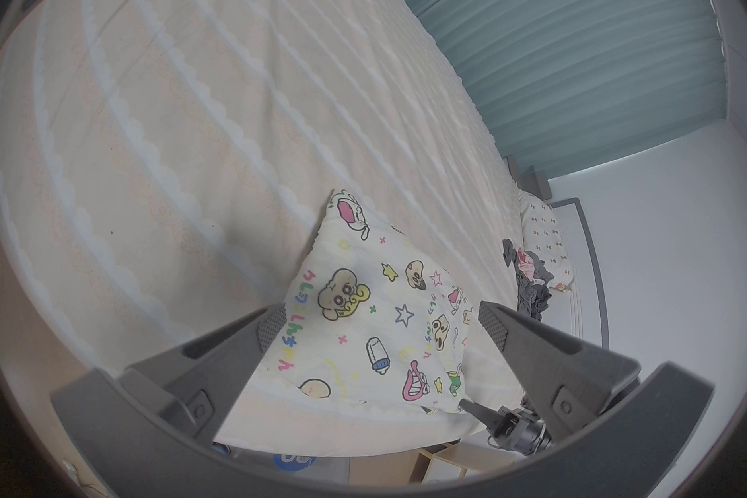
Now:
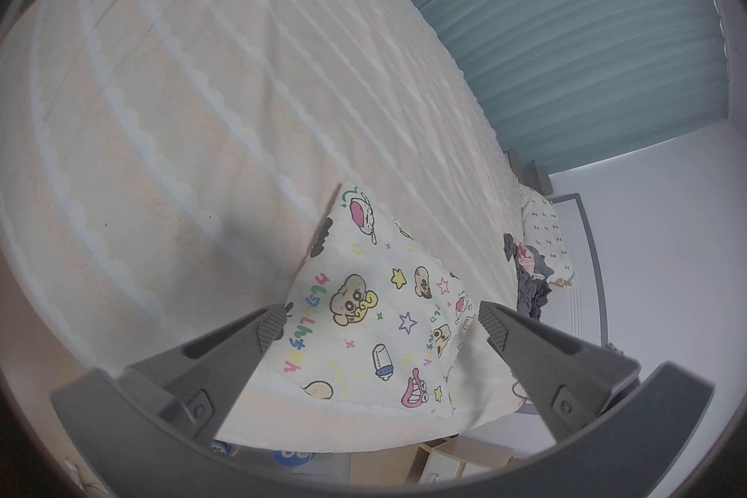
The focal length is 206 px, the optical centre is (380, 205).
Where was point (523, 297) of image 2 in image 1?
[523, 302]
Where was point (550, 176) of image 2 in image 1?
[549, 181]
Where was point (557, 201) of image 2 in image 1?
[556, 206]
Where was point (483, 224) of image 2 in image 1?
[482, 231]
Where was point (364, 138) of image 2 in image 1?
[362, 147]
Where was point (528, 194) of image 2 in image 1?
[528, 199]
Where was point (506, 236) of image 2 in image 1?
[505, 241]
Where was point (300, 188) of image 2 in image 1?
[300, 198]
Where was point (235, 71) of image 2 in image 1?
[236, 83]
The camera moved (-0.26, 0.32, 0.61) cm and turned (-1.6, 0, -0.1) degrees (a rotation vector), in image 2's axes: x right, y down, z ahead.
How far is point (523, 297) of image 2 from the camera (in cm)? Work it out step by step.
Same point in image 1: (523, 302)
Lens distortion: too large to triangulate
Depth by eye: about 75.6 cm
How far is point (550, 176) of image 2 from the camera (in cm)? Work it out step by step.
Same point in image 1: (549, 181)
Lens distortion: too large to triangulate
Depth by eye: about 151.7 cm
